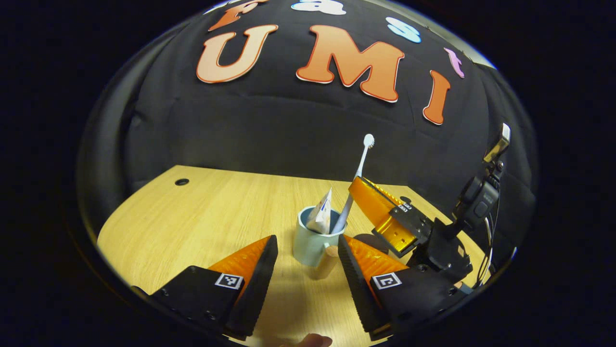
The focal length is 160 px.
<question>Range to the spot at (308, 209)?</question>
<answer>approximately 0.251 metres</answer>
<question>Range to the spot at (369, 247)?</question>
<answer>approximately 0.112 metres</answer>
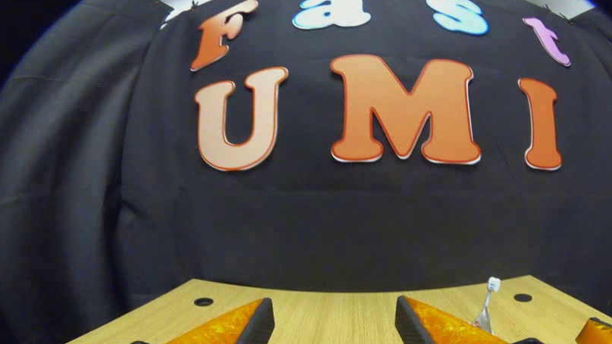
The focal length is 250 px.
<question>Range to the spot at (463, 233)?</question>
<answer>approximately 0.402 metres</answer>
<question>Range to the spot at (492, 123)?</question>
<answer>approximately 0.407 metres</answer>
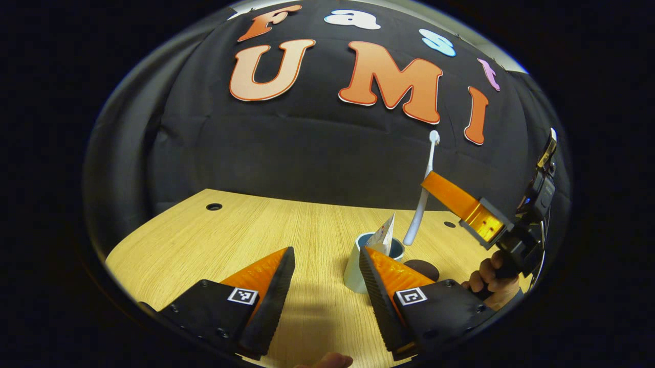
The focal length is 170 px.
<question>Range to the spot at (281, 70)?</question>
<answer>approximately 0.394 metres</answer>
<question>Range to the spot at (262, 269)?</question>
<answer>approximately 0.101 metres</answer>
